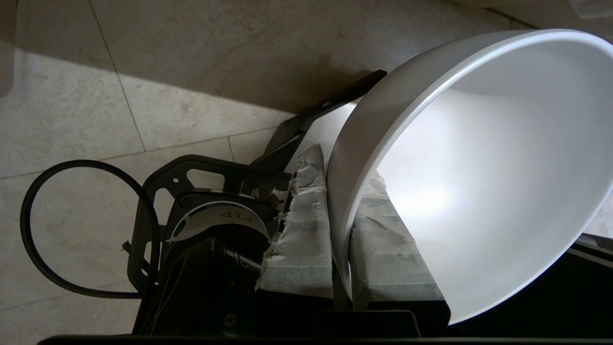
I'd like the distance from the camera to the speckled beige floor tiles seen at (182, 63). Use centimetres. 63.9
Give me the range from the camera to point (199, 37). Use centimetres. 62.7
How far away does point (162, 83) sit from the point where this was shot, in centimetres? 64.7
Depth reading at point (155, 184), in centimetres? 28.5
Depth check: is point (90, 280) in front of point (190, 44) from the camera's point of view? no
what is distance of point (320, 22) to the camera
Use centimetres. 66.3
